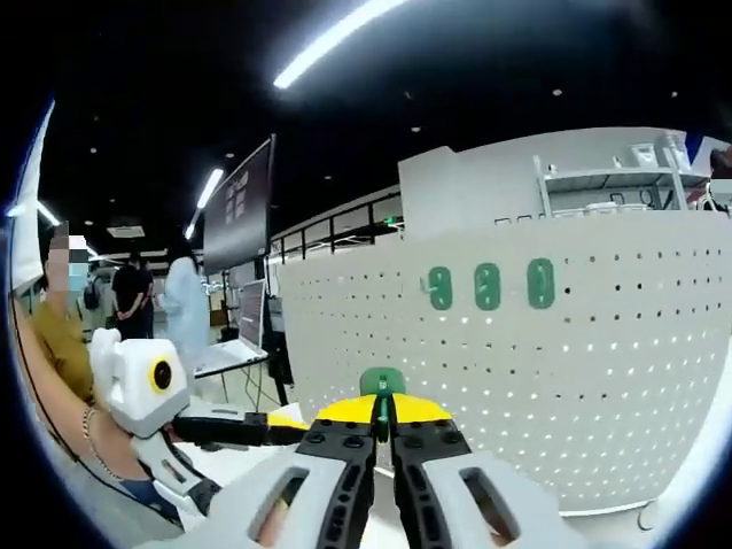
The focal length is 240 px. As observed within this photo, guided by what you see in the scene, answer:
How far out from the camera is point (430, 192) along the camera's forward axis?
8.907 feet

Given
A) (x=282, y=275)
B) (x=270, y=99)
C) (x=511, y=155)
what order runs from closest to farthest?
(x=282, y=275), (x=270, y=99), (x=511, y=155)

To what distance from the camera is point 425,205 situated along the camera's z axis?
2.768 metres

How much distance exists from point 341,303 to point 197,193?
160.40 inches

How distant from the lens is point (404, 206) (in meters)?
2.949

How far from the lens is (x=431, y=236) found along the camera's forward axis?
246 millimetres

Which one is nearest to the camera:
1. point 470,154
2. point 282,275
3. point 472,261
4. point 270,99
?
point 472,261

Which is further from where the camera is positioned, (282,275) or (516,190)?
(516,190)

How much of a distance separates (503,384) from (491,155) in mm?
2911

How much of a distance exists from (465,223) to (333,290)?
2.574 metres

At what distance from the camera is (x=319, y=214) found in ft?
15.579

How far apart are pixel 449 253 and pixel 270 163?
0.586 meters

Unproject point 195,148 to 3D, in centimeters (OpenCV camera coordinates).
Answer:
(-208.3, -152.4, 210.6)

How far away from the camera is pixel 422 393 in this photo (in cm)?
26.2

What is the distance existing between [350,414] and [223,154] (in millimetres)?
3332

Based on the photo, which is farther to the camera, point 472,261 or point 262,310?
point 262,310

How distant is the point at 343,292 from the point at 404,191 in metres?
2.868

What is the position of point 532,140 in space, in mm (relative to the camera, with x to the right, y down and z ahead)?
(1850, -1542, 1952)

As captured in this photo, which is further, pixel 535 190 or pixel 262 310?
pixel 535 190

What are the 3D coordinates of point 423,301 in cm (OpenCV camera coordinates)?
(6.3, 2.9, 25.7)

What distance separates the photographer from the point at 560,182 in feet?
4.856

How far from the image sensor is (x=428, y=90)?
1.771 m

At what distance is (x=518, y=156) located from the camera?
2101mm
